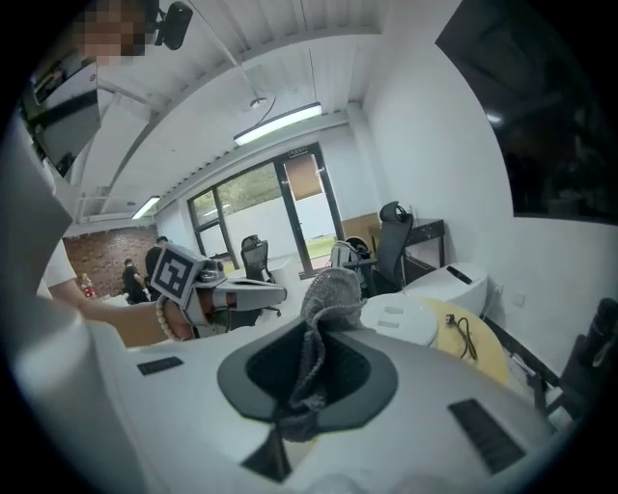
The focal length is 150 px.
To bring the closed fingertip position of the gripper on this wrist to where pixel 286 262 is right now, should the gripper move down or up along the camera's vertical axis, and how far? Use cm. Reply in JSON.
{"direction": "down", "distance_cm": 26.2}

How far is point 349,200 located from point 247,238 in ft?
5.497

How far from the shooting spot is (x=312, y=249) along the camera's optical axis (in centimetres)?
285.9

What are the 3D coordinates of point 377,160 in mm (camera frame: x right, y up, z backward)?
(962, 1217, -1828)

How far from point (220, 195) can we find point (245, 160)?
1.050 metres

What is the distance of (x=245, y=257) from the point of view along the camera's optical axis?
1603 millimetres

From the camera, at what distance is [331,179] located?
2.310 metres

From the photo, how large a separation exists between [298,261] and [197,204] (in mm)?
2870

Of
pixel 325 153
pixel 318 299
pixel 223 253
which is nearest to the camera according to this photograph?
pixel 318 299

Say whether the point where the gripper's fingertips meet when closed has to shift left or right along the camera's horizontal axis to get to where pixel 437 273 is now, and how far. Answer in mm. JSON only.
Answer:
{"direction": "right", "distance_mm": 990}

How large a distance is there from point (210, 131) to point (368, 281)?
9.048 ft

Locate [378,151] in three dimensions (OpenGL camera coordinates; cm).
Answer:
(97.9, 134.8, -179.2)

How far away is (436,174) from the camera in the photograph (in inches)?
36.54

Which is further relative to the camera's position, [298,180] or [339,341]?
[298,180]

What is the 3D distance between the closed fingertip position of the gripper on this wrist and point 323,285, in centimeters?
2.8

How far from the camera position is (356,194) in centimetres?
226.0

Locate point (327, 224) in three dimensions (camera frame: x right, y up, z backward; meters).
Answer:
(0.324, 0.381, -2.709)

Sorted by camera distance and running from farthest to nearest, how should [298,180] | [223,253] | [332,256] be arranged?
1. [223,253]
2. [298,180]
3. [332,256]

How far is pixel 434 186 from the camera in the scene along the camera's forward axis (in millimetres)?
1016

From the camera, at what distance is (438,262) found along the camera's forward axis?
3.730 feet

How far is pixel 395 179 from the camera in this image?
1.626m

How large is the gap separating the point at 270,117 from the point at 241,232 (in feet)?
7.357

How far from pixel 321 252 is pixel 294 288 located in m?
0.886

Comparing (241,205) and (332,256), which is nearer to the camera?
(332,256)

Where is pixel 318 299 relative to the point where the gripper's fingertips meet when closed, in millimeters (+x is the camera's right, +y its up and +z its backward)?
(12, 13, 6)

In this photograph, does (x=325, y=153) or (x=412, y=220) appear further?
(x=325, y=153)

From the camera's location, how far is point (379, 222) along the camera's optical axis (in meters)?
2.203
